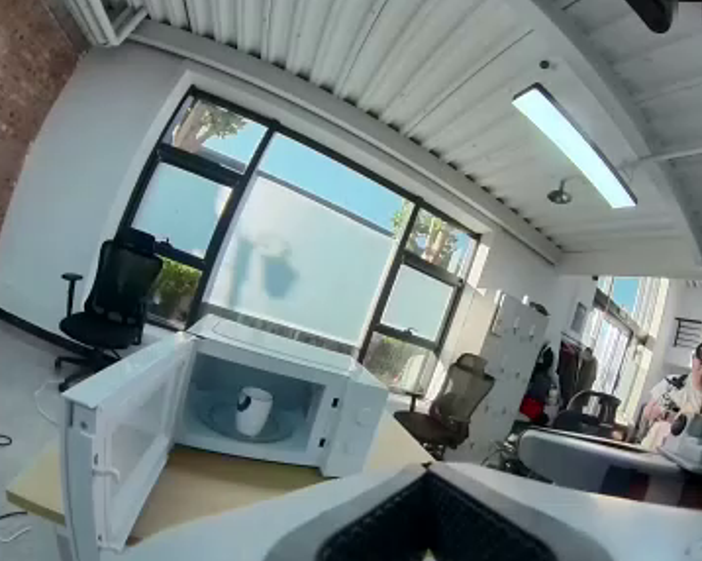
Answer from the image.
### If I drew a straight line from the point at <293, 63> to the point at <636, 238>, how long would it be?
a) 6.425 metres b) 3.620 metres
b

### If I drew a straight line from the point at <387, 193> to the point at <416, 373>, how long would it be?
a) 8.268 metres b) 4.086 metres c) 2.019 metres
c

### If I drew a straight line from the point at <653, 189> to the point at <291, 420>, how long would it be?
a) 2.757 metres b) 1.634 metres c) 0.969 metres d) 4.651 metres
a

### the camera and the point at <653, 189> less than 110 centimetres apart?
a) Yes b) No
b

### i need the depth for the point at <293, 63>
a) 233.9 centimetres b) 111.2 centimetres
a

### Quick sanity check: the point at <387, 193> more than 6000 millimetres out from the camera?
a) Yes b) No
b

